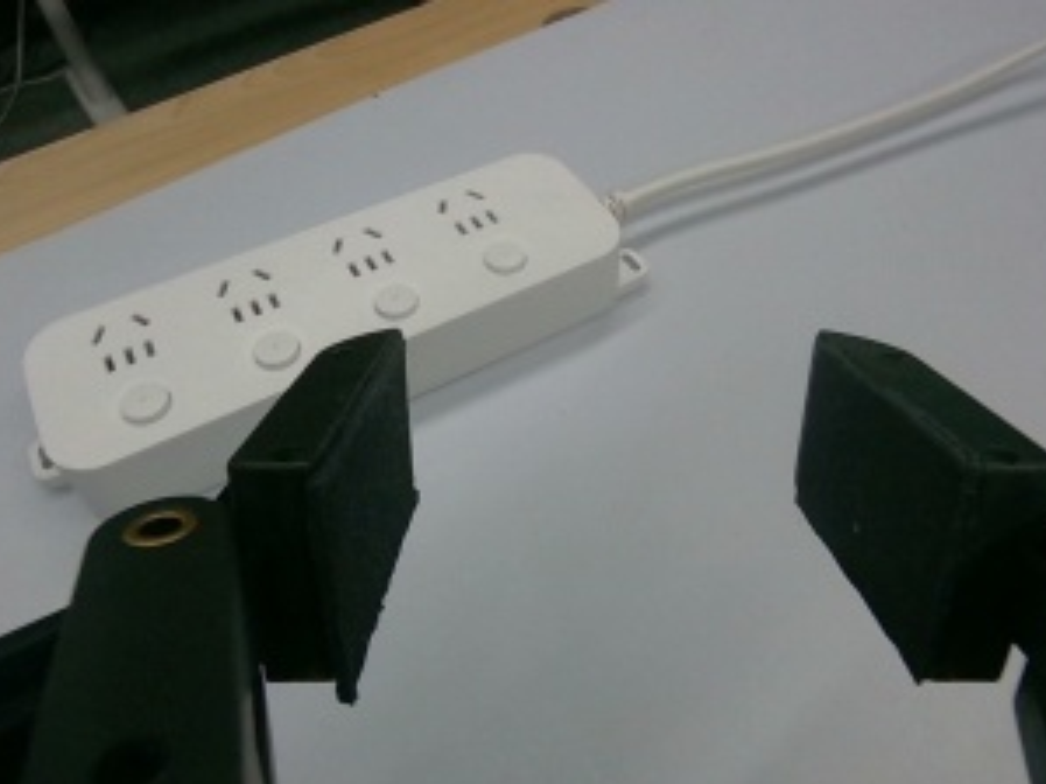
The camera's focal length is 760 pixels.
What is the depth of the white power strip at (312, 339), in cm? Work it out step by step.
Real span ~ 19.8 cm
Opposite edges: (39, 439), (618, 229)
Span in pixels = sqrt((618 - 39)**2 + (439 - 229)**2) = 616 px
Depth = focal length * real span / span in pixels = 760 * 19.8 / 616 = 24.4 cm
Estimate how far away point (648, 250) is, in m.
0.33
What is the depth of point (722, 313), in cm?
30.3
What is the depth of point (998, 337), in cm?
29.4
